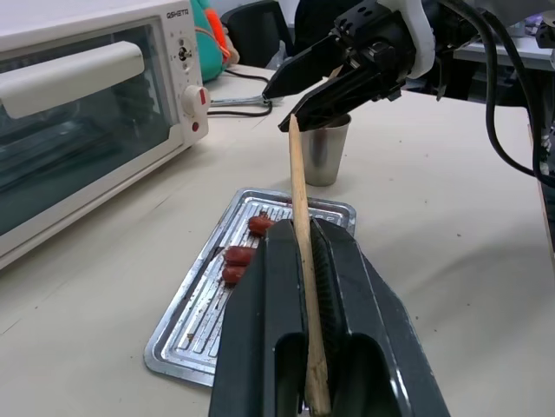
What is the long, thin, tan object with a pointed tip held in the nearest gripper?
It is a wooden skewer or stick.
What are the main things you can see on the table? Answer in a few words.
Toaster oven, metal tray, sausages, metal cup
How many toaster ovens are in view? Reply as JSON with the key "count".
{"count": 1}
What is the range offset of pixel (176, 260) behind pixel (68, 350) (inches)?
Close to 2.9 inches.
